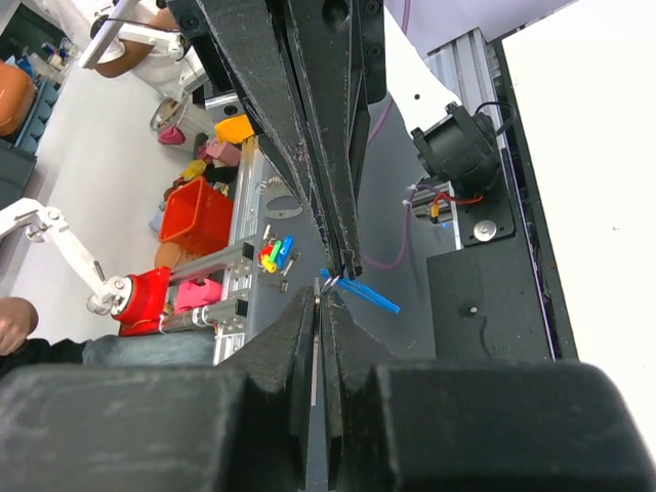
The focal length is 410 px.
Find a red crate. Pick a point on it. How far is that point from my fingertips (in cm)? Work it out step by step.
Where the fingertips would meet: pixel (317, 295), depth: about 14.9 cm
Red crate: pixel (200, 215), depth: about 191.7 cm
Ahead = object depth - fingertip depth = 191.7 - 14.9 = 176.8 cm
Right of the fingertips: about -59.3 cm
Down from the fingertips: about -15.6 cm
Total distance = sqrt(ahead^2 + right^2 + down^2) = sqrt(176.8^2 + (-59.3)^2 + (-15.6)^2) = 187.1 cm
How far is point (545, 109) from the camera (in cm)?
54.9
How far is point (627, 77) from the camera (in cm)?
49.7
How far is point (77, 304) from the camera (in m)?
2.002
